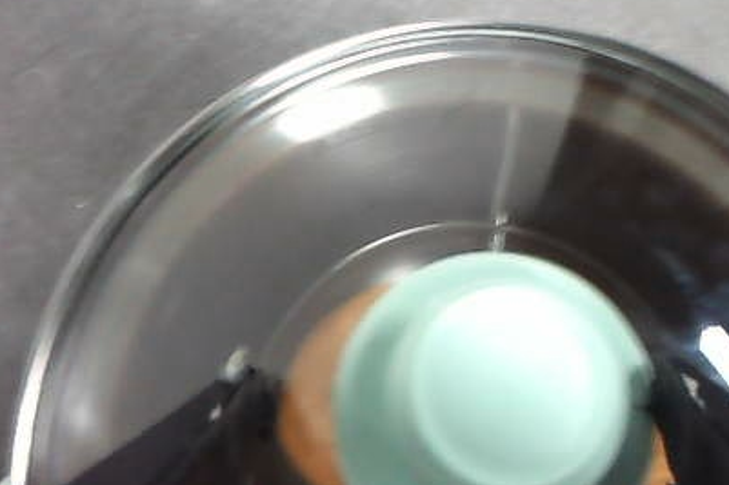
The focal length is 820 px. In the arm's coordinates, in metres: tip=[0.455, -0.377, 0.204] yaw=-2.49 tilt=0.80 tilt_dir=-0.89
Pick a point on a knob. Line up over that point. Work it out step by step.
Knob: at (493, 391)
Going straight down, the gripper lands at: (467, 389)
Offset right in the image ≈ 0.004 m
Offset up in the image ≈ -0.003 m
Image right, in the arm's axes = (cos(yaw), sin(yaw)) = (cos(-2.49), sin(-2.49)) = (-0.795, -0.606)
Image up, in the arm's axes = (-sin(yaw), cos(yaw)) = (0.606, -0.795)
Move = offset right × image right + offset up × image up = 0.004 × (-0.795, -0.606) + (-0.003) × (0.606, -0.795) = (-0.005, 0.000) m
New position = tip + move = (0.455, -0.377) + (-0.005, 0.000) = (0.450, -0.377) m
Distance to move = √((-0.005)² + 0.000²) = 0.005 m
Lined up to begin with (within 0.02 m)? 0.005 < 0.02, so yes
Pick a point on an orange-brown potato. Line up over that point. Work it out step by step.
Orange-brown potato: at (311, 382)
Going straight down, the gripper lands at: (467, 389)
Offset right in the image ≈ -0.032 m
Offset up in the image ≈ 0.011 m
Image right, in the arm's axes = (cos(yaw), sin(yaw)) = (cos(-2.49), sin(-2.49)) = (-0.795, -0.606)
Image up, in the arm's axes = (-sin(yaw), cos(yaw)) = (0.606, -0.795)
Move = offset right × image right + offset up × image up = -0.032 × (-0.795, -0.606) + 0.011 × (0.606, -0.795) = (0.032, 0.011) m
New position = tip + move = (0.455, -0.377) + (0.032, 0.011) = (0.487, -0.366) m
Distance to move = √(0.032² + 0.011²) = 0.034 m
Lined up to begin with (within 0.02 m)? 0.034 ≥ 0.02, so no
